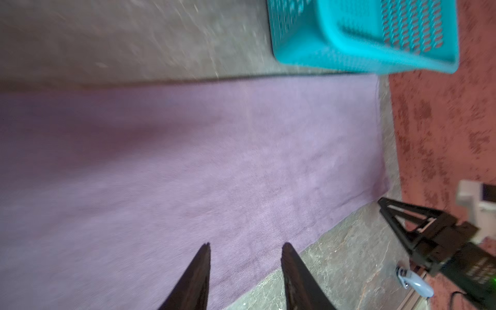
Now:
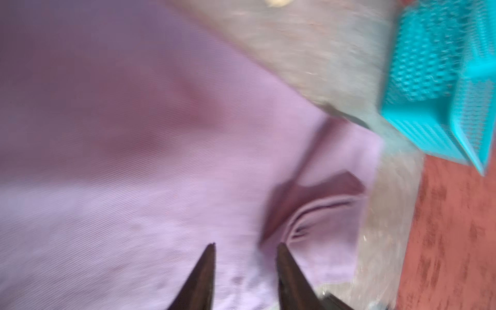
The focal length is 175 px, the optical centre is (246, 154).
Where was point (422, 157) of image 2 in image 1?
[384, 79]
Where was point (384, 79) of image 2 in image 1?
[265, 14]
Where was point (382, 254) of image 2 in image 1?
[364, 217]
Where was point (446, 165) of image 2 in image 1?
[419, 76]
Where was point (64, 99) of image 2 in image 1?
out of view
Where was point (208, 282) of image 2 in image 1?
on the gripper
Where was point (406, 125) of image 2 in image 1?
[312, 62]
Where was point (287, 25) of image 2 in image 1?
out of view
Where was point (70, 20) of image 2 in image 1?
out of view
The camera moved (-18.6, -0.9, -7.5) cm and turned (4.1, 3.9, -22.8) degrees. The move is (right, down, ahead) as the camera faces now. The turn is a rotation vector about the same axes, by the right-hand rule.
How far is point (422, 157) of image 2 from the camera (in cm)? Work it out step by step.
Same point in image 1: (384, 79)
Lens distortion: small, but non-square pixels can throw off triangulation
Estimated depth ≈ 49.1 cm
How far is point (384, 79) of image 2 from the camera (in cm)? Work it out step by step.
Same point in image 1: (265, 14)
Lens distortion: small, but non-square pixels can throw off triangulation
Estimated depth ≈ 32.7 cm
